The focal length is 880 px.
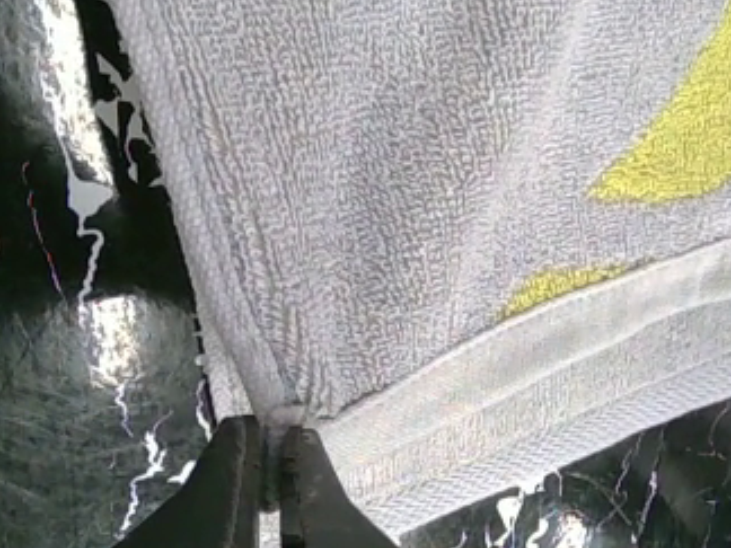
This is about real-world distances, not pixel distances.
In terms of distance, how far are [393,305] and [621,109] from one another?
6.7cm

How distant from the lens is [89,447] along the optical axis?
177 millimetres

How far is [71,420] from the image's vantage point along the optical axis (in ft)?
0.567

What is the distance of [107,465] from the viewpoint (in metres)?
0.181

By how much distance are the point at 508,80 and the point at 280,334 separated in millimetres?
67

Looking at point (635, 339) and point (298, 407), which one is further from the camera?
point (635, 339)

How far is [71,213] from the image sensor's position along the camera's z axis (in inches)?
6.21

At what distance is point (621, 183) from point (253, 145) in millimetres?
91

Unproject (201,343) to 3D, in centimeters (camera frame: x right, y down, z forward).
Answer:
(-3.4, 1.5, 18.1)

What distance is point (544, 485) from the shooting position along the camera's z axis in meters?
0.251

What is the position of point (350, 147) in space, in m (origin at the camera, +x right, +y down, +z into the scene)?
(-0.003, -0.024, 0.170)

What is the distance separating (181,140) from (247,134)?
12 mm

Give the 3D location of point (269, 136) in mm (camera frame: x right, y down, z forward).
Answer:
(-18, -25, 162)

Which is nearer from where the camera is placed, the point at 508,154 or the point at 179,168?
the point at 179,168

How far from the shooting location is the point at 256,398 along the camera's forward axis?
6.61 inches

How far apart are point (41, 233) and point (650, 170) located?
5.35 inches

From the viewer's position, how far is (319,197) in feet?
0.557

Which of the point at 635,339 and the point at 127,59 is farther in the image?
the point at 635,339

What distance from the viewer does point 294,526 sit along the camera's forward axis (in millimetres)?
95

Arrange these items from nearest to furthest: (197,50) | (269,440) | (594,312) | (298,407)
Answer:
(269,440) < (197,50) < (298,407) < (594,312)

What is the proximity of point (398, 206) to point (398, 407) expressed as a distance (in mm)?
47

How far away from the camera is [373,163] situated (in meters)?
0.173

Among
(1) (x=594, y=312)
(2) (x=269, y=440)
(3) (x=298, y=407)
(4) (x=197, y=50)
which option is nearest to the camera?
(2) (x=269, y=440)
